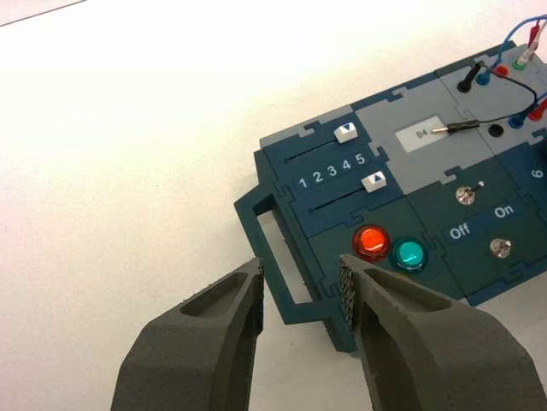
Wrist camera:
The distance of the point at (521, 266) from the red button at (371, 242) is about 0.13 m.
In this image, the depth of the point at (190, 57) is roughly 0.52 m.
When the point at (204, 193) and the red button at (371, 242) are compared by camera distance, the farther is the point at (204, 193).
The point at (502, 134) lies at roughly 0.35 m from the camera.
The point at (521, 266) is at a depth of 0.31 m.
The depth at the point at (485, 134) is 0.36 m.
The camera sees the point at (507, 192) at a depth of 0.34 m.
